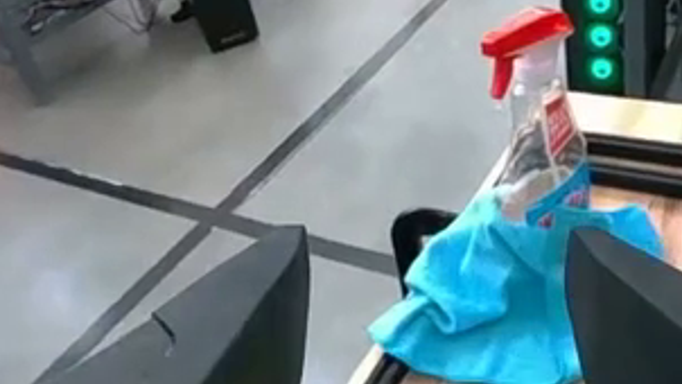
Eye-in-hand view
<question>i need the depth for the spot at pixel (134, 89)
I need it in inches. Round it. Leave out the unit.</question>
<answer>133</answer>
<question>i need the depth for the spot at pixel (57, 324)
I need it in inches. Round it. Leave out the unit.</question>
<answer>86</answer>
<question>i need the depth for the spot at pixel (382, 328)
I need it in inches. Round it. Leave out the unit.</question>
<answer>27</answer>
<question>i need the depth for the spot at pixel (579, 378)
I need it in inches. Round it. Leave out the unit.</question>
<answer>24</answer>
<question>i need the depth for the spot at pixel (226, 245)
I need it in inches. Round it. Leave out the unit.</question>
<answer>91</answer>
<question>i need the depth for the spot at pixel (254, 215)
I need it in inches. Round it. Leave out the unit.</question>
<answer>95</answer>
